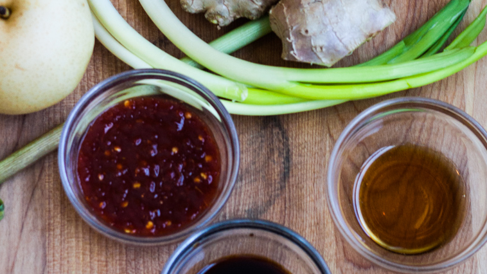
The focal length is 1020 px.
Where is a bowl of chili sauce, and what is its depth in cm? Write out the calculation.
Location: (148, 156)
Edges: (60, 173), (236, 139)
Span in pixels = √((236 − 60)² + (173 − 139)²) = 179 px
Actual span ≈ 9.3 cm
Depth = focal length × actual span / span in pixels = 1020 × 9.3 / 179 = 53.0 cm
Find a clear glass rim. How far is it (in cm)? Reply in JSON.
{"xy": [196, 245], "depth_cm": 52.4}
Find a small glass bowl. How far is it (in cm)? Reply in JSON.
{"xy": [247, 245], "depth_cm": 52.9}
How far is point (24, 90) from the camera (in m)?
0.515
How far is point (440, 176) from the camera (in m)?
0.554
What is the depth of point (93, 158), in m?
0.532
